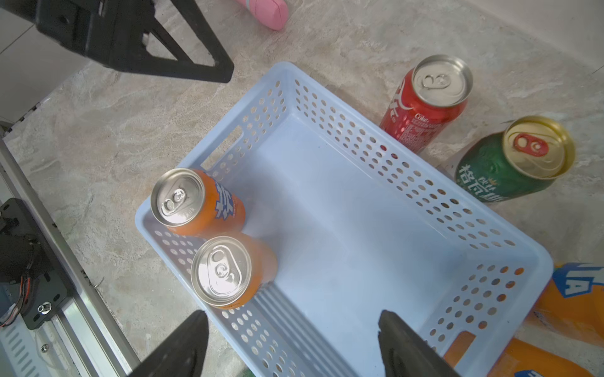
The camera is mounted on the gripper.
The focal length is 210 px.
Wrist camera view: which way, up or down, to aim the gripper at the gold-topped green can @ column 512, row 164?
up

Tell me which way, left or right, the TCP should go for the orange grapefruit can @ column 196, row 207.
left

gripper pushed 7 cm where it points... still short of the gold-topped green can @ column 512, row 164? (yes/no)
yes

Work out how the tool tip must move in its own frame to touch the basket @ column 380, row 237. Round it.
12 cm right; 8 cm down; 17 cm forward

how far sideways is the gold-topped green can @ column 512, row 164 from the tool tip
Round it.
18 cm right

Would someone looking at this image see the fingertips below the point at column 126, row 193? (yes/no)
yes

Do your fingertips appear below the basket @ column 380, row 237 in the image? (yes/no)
yes

